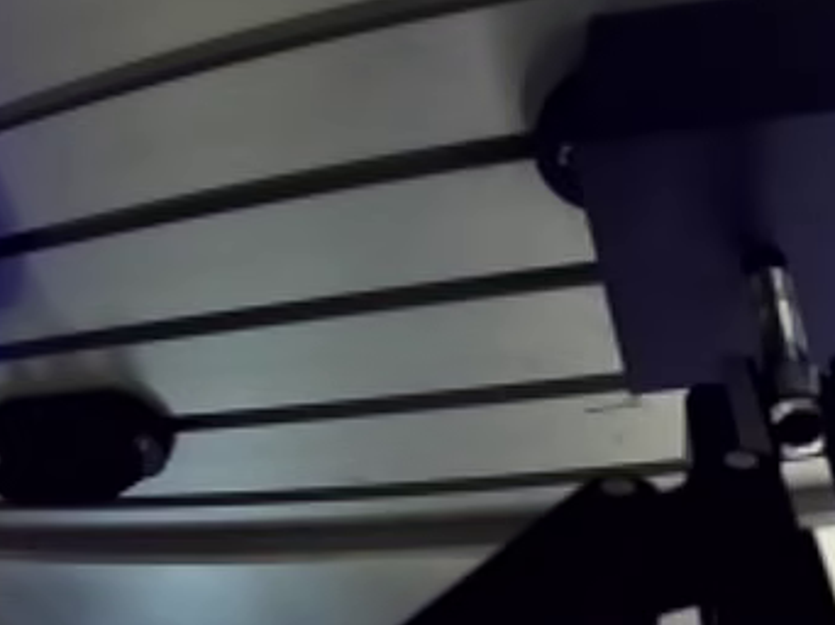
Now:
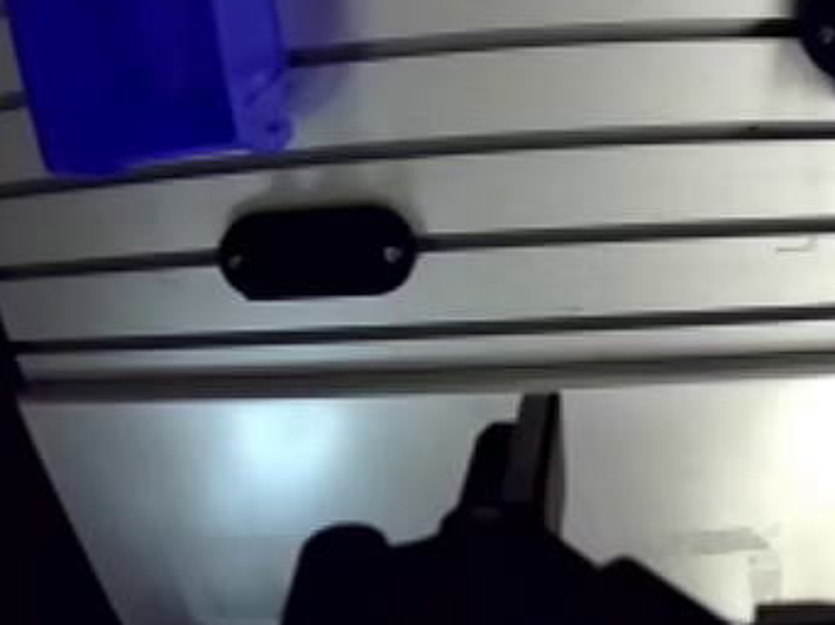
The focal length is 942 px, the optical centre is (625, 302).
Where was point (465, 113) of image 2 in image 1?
[156, 296]
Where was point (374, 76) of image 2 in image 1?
[50, 265]
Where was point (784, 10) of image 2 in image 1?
[508, 122]
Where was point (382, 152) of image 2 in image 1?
[98, 338]
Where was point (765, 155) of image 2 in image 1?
[535, 307]
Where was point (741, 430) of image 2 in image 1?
hidden
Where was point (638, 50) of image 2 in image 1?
[322, 203]
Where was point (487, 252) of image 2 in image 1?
[242, 429]
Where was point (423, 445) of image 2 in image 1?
[253, 600]
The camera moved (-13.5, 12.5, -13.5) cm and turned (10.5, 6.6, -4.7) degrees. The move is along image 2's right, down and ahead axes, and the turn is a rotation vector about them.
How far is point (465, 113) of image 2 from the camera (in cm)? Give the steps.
Same point in image 1: (156, 296)
Lens distortion: too large to triangulate
Estimated depth ≈ 42.6 cm
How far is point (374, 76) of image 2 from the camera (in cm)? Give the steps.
Same point in image 1: (50, 265)
Lens distortion: too large to triangulate
Estimated depth ≈ 41.5 cm
